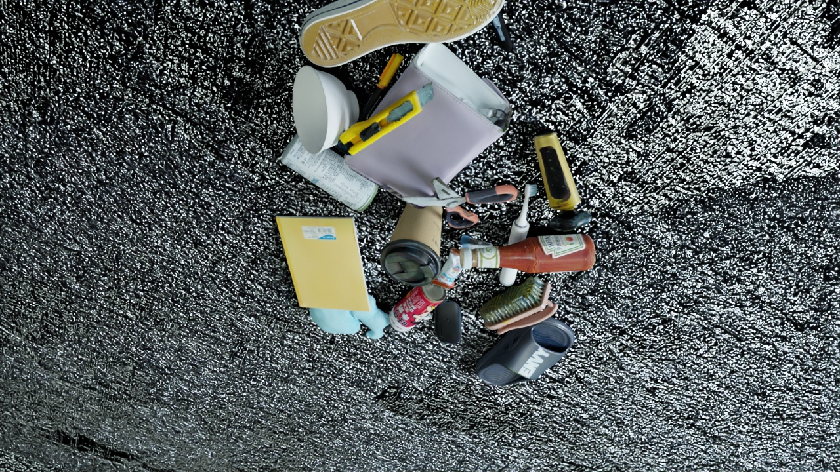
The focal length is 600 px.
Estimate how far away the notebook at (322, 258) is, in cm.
109.1
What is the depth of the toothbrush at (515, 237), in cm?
96.7
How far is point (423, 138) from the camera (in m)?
0.757
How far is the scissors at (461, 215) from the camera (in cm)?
87.1
